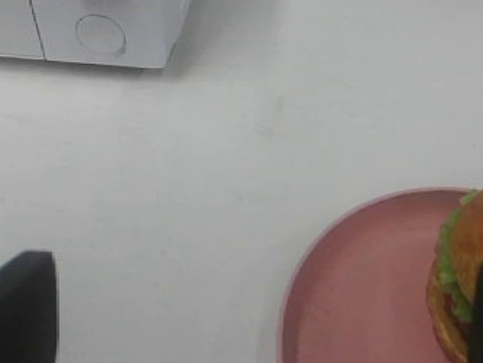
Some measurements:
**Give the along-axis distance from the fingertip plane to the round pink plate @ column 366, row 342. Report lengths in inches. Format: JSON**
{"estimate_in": 8.8}

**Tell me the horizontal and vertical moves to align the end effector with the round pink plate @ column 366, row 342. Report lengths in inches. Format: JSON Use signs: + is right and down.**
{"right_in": 2.2, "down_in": 7.2}

